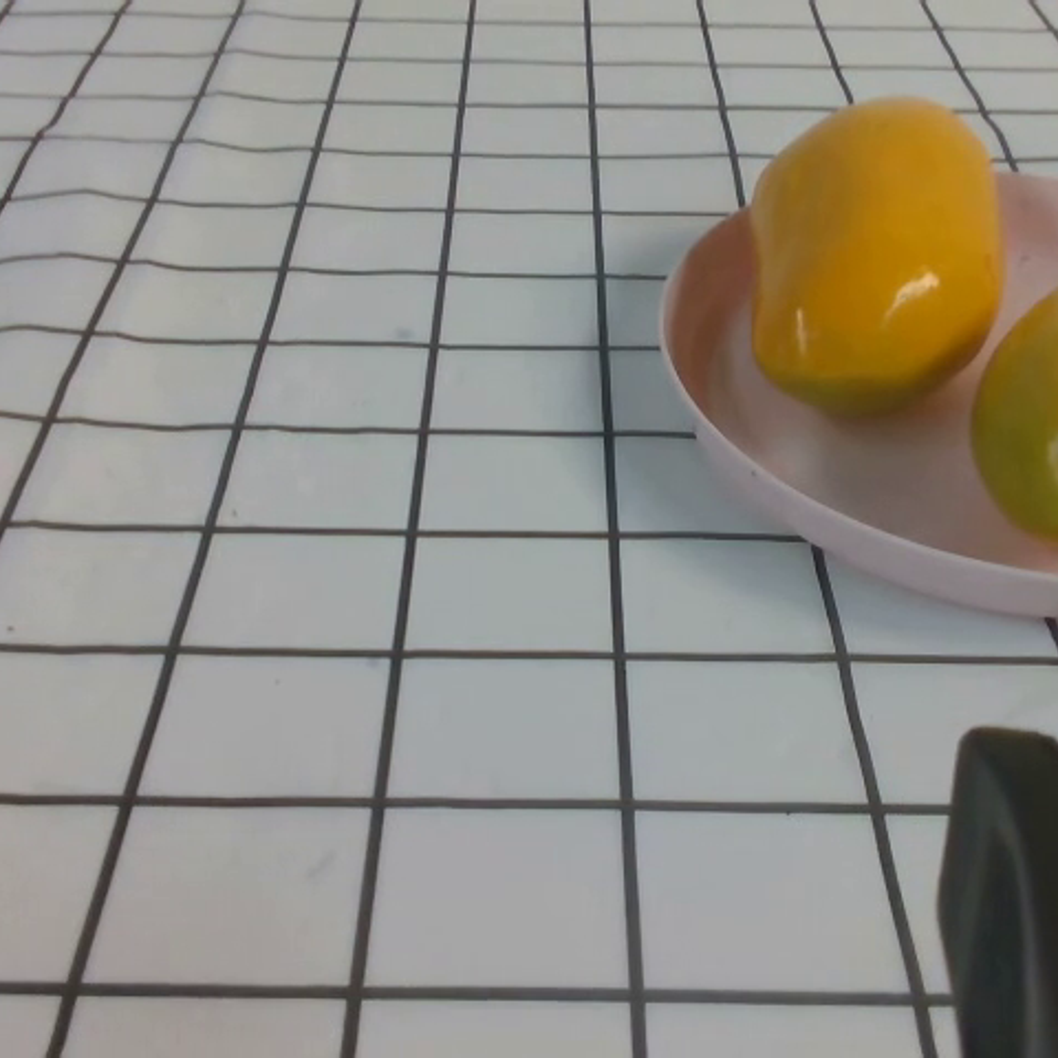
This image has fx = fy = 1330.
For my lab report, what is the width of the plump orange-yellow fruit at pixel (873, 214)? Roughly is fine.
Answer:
Edge to edge, the plump orange-yellow fruit at pixel (873, 214) spans 6 cm.
